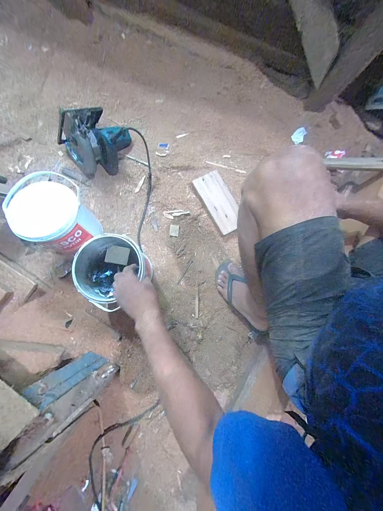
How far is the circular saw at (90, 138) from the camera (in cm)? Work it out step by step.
Edge pixels: (57, 142), (131, 142)
Real span: about 26.7 cm
Apparent span = 131 - 57 = 74 px
Focal length: about 180 px
Depth = focal length * real span / apparent span = 180 * 26.7 / 74 = 64.9 cm
